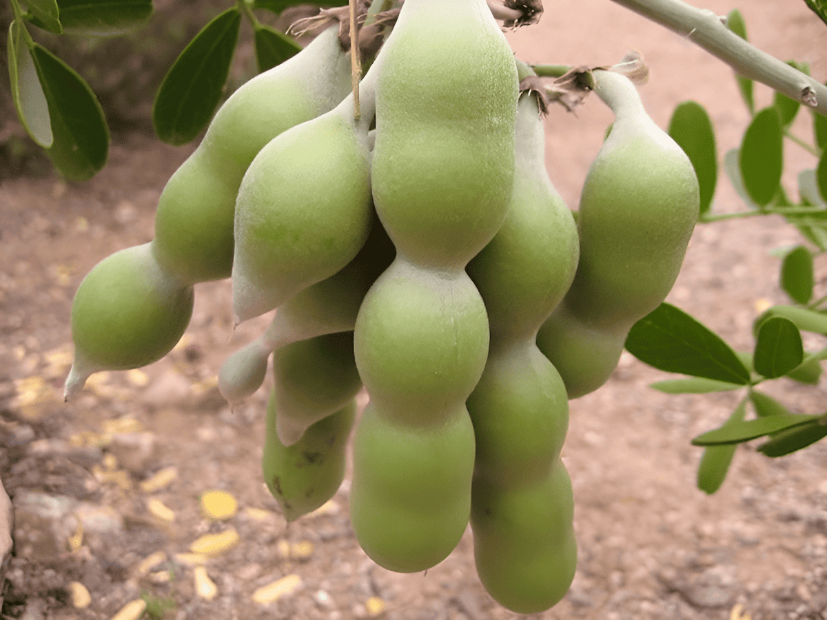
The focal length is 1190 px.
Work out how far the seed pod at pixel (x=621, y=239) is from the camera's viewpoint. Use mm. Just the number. 188
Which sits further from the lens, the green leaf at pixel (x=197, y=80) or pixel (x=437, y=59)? green leaf at pixel (x=197, y=80)
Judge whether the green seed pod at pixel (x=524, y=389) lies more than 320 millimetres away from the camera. nope
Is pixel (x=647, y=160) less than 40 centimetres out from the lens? yep
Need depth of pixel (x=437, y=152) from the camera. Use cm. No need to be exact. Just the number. 17
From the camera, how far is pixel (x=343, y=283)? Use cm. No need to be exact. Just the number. 18
